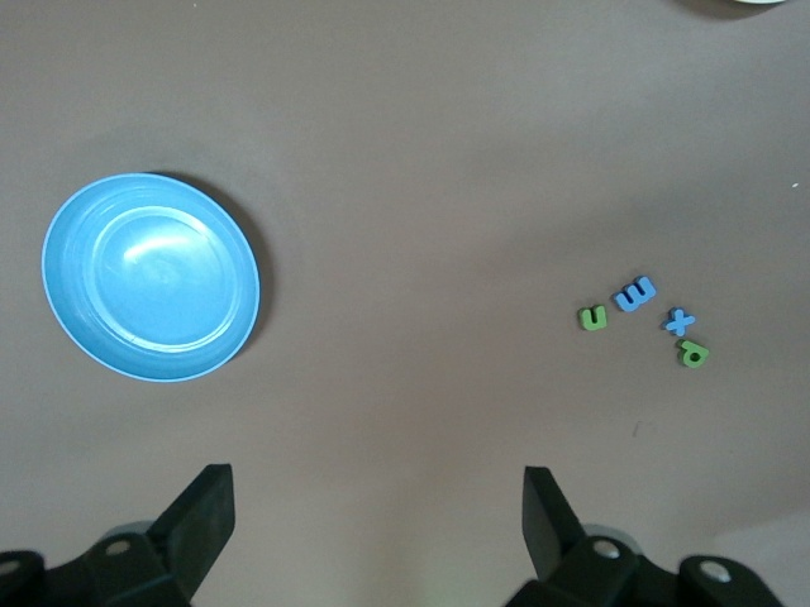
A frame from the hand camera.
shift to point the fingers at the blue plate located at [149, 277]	Left 0.241 m, up 0.065 m
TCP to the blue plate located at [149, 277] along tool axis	0.315 m
